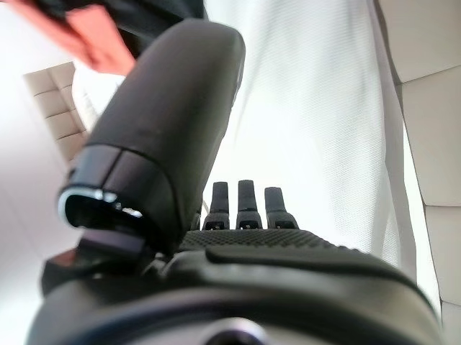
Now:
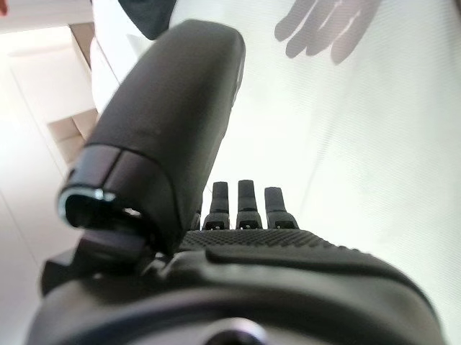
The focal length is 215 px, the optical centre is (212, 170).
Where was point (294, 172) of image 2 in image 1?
[236, 133]
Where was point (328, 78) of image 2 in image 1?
[260, 51]
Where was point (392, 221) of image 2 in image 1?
[300, 173]
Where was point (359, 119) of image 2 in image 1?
[281, 89]
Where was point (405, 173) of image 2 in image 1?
[310, 135]
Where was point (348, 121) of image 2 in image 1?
[274, 89]
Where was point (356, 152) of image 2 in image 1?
[278, 116]
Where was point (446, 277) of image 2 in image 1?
[337, 219]
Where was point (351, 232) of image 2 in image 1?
[273, 182]
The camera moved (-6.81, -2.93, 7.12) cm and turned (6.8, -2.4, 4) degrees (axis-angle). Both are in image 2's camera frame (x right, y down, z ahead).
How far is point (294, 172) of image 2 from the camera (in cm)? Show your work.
Same point in image 1: (236, 133)
Lens distortion: small
Corrected for the turn = (236, 133) rotated by (-6.8, 2.4, -4) degrees = (243, 157)
Parallax in x = 243 - 294 = -51 px
Pixels from centre = 243 - 212 = 31 px
Depth = (focal length * move right - pixels from centre * move ahead) / parallax = (215 * (-6.81) - 31 * 7.12) / (-51) = (-1464.15 - 220.72) / (-51) = -1684.87 / (-51) = 33.0 cm
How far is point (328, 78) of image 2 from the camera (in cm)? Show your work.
Same point in image 1: (260, 51)
Lens distortion: small
Corrected for the turn = (260, 51) rotated by (-6.8, 2.4, -4) degrees = (259, 78)
Parallax in x = 259 - 328 = -69 px
Pixels from centre = 259 - 212 = 47 px
Depth = (focal length * move right - pixels from centre * move ahead) / parallax = (215 * (-6.81) - 47 * 7.12) / (-69) = (-1464.15 - 334.64) / (-69) = -1798.79 / (-69) = 26.1 cm
